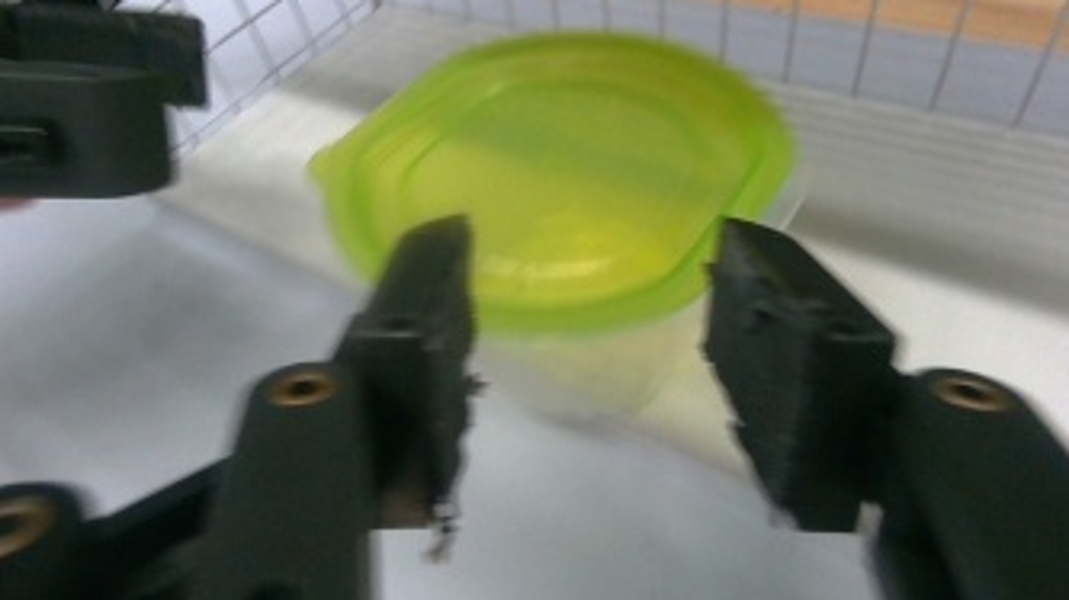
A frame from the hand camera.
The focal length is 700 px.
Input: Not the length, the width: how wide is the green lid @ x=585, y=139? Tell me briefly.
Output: Something like 10.5cm.
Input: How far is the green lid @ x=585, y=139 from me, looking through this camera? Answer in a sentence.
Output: It's 17.8cm away.
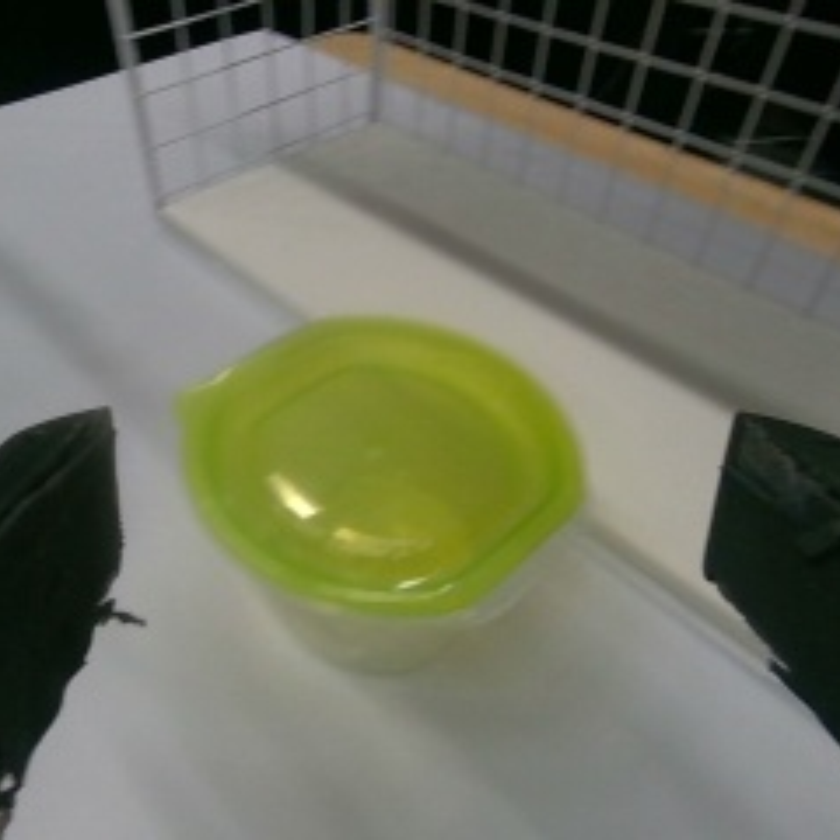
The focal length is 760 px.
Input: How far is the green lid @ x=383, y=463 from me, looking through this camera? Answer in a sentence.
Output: It's 20.8cm away.
